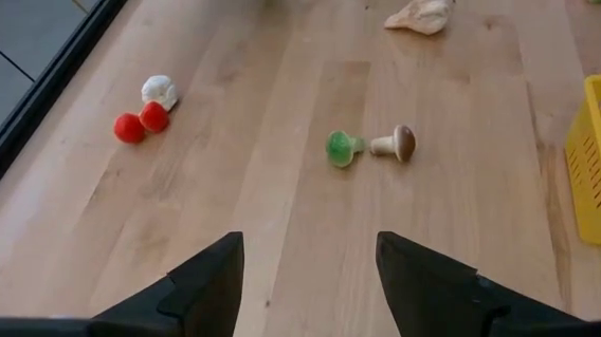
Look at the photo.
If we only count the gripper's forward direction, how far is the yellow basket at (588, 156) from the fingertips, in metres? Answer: 0.122 m
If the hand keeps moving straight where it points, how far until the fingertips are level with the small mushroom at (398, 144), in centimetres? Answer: 17.4 cm
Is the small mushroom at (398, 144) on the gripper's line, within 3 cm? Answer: No
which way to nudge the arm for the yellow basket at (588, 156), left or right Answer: Right
